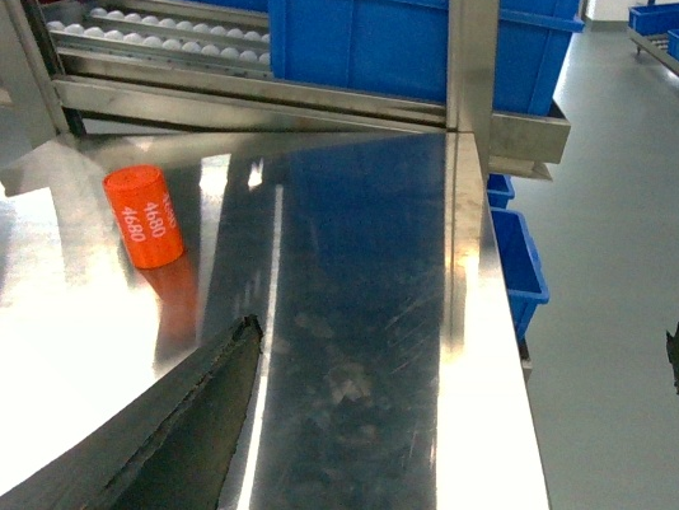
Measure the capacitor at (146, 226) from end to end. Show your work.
Real span ≈ 9.3 cm
Edge pixels: (129, 167), (159, 267)
Apparent span = √((159 − 129)² + (267 − 167)²) = 104 px
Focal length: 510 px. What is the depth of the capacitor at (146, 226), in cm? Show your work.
Distance from the camera = focal length × real span ÷ apparent span = 510 × 9.3 ÷ 104 = 45.6 cm
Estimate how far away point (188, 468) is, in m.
0.079
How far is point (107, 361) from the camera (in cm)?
37.0
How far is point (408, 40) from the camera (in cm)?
77.0
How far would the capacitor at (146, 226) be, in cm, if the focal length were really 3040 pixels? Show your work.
Distance from the camera = focal length × real span ÷ apparent span = 3040 × 9.3 ÷ 104 = 271.8 cm
